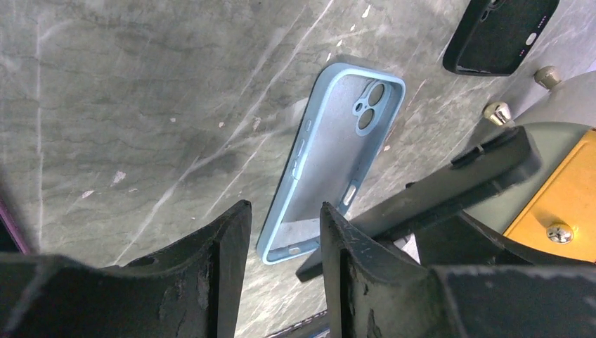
Check the photo: how much farther is the spot at pixel [117, 232] than the spot at pixel [66, 26]? [meters] Answer in JSON. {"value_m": 0.053}
From where this photo was taken, how far away is the spot at pixel [544, 223]? [meters] Answer in JSON. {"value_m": 0.342}
Depth to the spot at pixel [124, 181], please. [meters] Answer in JSON. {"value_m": 0.129}
I'd like to know which is nearer the camera: the spot at pixel [256, 156] or the spot at pixel [258, 273]. Answer in JSON. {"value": "spot at pixel [256, 156]"}
Along the viewing direction, how far away is the spot at pixel [552, 75]? [meters] Answer in JSON. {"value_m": 0.394}
